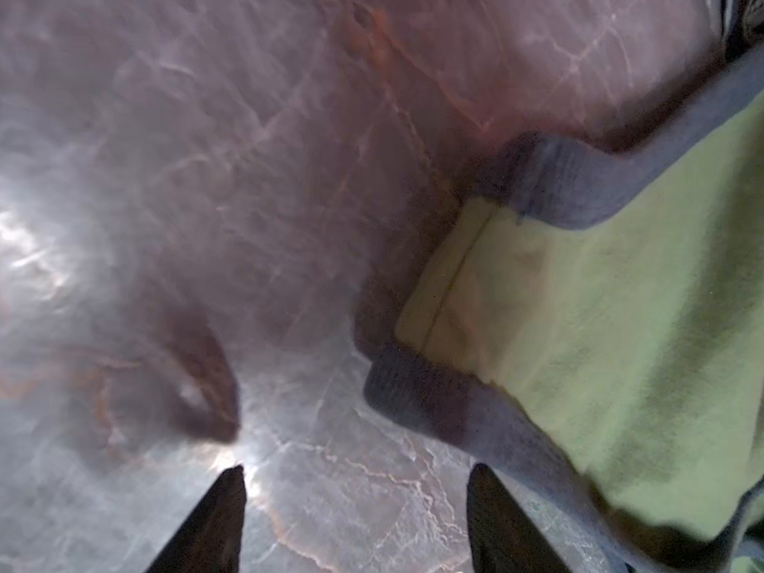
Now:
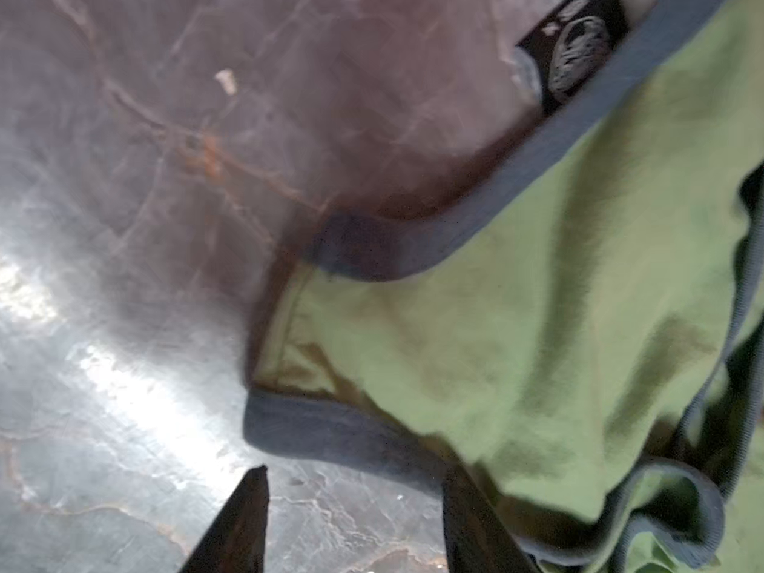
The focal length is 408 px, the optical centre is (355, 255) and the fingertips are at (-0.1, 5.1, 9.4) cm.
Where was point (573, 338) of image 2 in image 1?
[744, 322]
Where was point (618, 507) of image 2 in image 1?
[738, 526]
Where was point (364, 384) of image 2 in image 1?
[503, 353]
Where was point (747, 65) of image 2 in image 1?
out of view
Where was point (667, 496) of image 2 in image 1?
out of view
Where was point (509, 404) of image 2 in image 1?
[638, 400]
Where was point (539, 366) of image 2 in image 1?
[683, 357]
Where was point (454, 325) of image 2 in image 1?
[604, 294]
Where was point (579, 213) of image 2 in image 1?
out of view
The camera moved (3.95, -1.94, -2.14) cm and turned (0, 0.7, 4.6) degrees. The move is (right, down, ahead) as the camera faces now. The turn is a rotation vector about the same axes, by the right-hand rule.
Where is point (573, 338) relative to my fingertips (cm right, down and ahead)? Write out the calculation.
Same point in image 1: (744, 322)
Lens distortion: small
Corrected for the turn = (744, 322) rotated by (0, -0.7, -4.6) degrees = (739, 290)
Disparity in x = 739 - 573 = 166 px
Pixels from centre = 739 - 355 = 384 px
Depth = (focal length * move right - pixels from centre * move ahead) / disparity = (408 * 3.95 - 384 * (-2.14)) / 166 = (1611.6 - (-821.76)) / 166 = 2433.36 / 166 = 14.7 cm
Right of the camera ~ 7.9 cm
Down from the camera ~ 2.8 cm
Offset = (right, down, depth) - fingertips = (7.9, 2.8, 14.7) - (-0.1, 5.1, 9.4) = (8.0, -2.3, 5.3) cm
Between the fingers? no
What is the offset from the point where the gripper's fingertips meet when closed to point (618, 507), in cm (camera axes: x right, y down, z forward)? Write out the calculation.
Same point in image 1: (738, 526)
Lens distortion: small
Corrected for the turn = (738, 526) rotated by (0, -0.7, -4.6) degrees = (749, 492)
Disparity in x = 749 - 618 = 131 px
Pixels from centre = 749 - 355 = 394 px
Depth = (focal length * move right - pixels from centre * move ahead) / disparity = (408 * 3.95 - 394 * (-2.14)) / 131 = (1611.6 - (-843.16)) / 131 = 2454.76 / 131 = 18.7 cm
Right of the camera ~ 12.1 cm
Down from the camera ~ 10.8 cm
Offset = (right, down, depth) - fingertips = (12.1, 10.8, 18.7) - (-0.1, 5.1, 9.4) = (12.2, 5.7, 9.3) cm
Between the fingers? no
